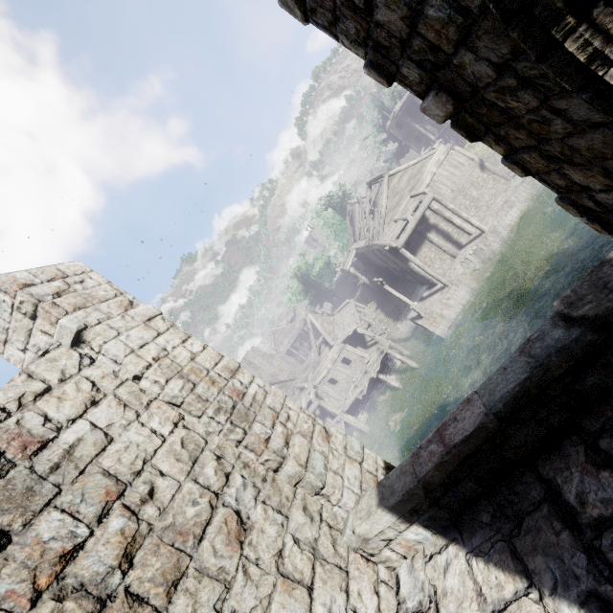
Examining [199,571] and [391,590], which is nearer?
[199,571]

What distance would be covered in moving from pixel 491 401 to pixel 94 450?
4.38 m

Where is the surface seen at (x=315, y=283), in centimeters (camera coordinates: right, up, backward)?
(140, 345, -4700)

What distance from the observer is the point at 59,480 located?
299 cm

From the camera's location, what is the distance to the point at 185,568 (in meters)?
3.00

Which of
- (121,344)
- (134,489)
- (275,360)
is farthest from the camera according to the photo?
(275,360)

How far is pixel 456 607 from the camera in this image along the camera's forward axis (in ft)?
10.5

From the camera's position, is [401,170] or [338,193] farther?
[338,193]

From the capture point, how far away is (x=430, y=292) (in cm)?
2523

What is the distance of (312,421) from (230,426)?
5.33ft

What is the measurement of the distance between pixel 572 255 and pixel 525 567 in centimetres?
1727

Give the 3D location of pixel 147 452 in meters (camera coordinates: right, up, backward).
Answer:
(-1.91, -1.75, -3.66)

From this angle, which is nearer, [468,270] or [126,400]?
[126,400]

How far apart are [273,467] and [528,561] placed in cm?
298

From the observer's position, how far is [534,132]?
9.77 feet

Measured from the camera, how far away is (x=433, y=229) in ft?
80.6

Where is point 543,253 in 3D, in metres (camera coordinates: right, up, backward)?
(13.34, 2.99, -17.25)

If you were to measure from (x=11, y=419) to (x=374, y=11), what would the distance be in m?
5.32

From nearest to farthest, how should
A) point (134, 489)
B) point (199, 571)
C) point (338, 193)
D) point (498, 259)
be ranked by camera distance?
point (199, 571) → point (134, 489) → point (498, 259) → point (338, 193)

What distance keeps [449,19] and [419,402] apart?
21.5 metres

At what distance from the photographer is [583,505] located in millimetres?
2730

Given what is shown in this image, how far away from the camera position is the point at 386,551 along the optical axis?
412cm

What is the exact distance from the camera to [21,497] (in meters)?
2.74
